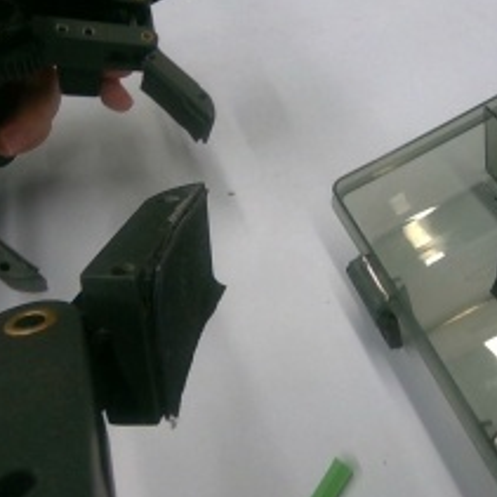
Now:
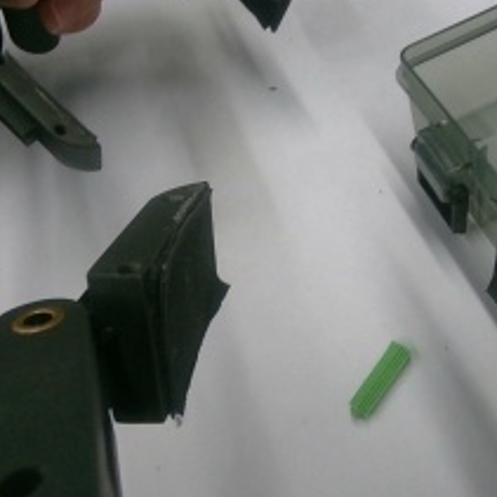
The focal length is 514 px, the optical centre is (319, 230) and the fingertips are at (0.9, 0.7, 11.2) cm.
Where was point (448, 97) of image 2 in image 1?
[371, 231]
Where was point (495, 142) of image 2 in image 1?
[411, 282]
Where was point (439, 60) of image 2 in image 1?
[364, 189]
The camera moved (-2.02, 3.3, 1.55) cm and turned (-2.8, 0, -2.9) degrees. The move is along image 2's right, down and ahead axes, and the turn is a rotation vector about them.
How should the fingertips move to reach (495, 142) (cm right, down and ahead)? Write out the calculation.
Match in image 1: (411, 282)
Lens distortion: small
Without the rotation = (411, 282) rotated by (2.8, 0, 2.9) degrees = (409, 261)
Shift in y = 261 - 142 = 119 px
Pixels from centre = 261 - 230 = 31 px
Depth = (focal length · move down - pixels from centre · move ahead) / shift = (514 · 3.3 - 31 · 1.55) / 119 = (1696.2 - 48.05) / 119 = 1648.15 / 119 = 13.9 cm
Right of the camera = (x - centre x) · depth / focal length = (495 - 319) · 13.9 / 514 = 4.8 cm
Down from the camera = (y - centre y) · depth / focal length = (142 - 230) · 13.9 / 514 = -2.4 cm
From the fingertips = (right, down, depth) - fingertips = (4.8, -2.4, 13.9) - (0.9, 0.7, 11.2) = (3.9, -3.1, 2.7) cm
Between the fingers? no
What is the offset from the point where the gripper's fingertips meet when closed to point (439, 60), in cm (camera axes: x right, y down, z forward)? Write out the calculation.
Match in image 1: (364, 189)
Lens distortion: small
Without the rotation = (364, 189) rotated by (2.8, 0, 2.9) degrees = (367, 166)
Shift in y = 166 - 60 = 106 px
Pixels from centre = 166 - 230 = -64 px
Depth = (focal length · move down - pixels from centre · move ahead) / shift = (514 · 3.3 - (-64) · 1.55) / 106 = (1696.2 - (-99.2)) / 106 = 1795.4 / 106 = 16.9 cm
Right of the camera = (x - centre x) · depth / focal length = (439 - 319) · 16.9 / 514 = 3.9 cm
Down from the camera = (y - centre y) · depth / focal length = (60 - 230) · 16.9 / 514 = -5.6 cm
From the fingertips = (right, down, depth) - fingertips = (3.9, -5.6, 16.9) - (0.9, 0.7, 11.2) = (3.0, -6.3, 5.7) cm
Between the fingers? no
